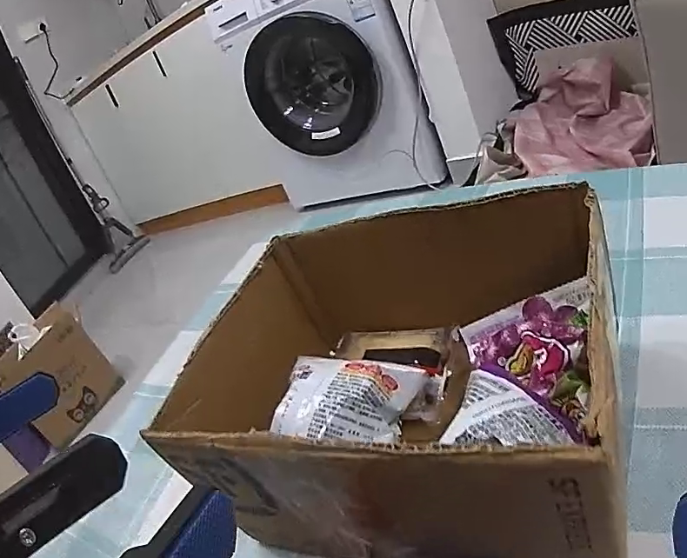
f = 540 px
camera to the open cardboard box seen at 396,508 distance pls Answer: I'd estimate 0.173 m.
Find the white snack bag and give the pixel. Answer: 348,408
